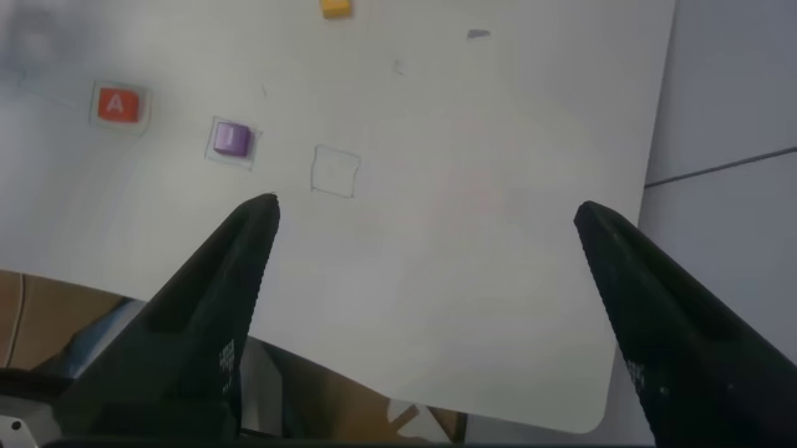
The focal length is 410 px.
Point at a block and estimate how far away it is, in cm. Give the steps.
Position in the image: (117, 106)
Edges: (117, 122), (120, 89)
Size in pixels = √((120 - 117)² + (122 - 89)²) = 33 px
Actual size ≈ 3.3 cm
Distance = focal length · actual size / size in pixels = 410 · 3.3 / 33 = 41.0 cm
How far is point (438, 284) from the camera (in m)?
0.45
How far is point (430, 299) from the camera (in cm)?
44.3
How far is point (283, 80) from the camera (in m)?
0.44
